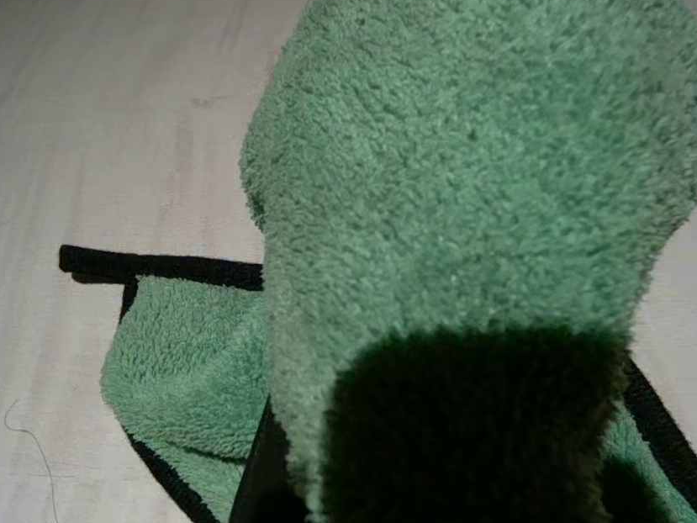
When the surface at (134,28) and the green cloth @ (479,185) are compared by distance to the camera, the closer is the green cloth @ (479,185).
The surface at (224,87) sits 203 mm from the camera.
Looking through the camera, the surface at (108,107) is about 208 mm away.
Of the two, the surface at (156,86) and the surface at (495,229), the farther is the surface at (156,86).
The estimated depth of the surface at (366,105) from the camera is 82 mm.
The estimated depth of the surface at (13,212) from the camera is 189 mm.
